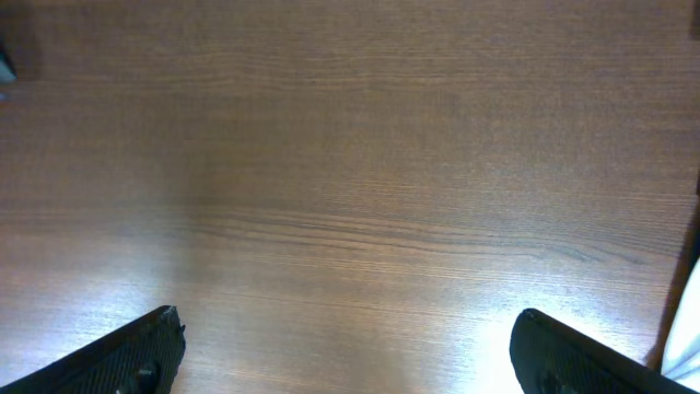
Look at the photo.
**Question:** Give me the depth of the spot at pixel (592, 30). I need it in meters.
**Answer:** 0.344

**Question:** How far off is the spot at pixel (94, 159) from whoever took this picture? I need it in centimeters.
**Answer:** 43.2

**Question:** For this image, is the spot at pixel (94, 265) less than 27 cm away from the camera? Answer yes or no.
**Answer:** No

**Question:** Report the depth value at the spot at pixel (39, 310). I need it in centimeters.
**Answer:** 46.7

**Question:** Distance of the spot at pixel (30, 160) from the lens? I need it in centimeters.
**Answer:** 44.5

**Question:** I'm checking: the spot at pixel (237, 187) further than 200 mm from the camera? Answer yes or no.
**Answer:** Yes

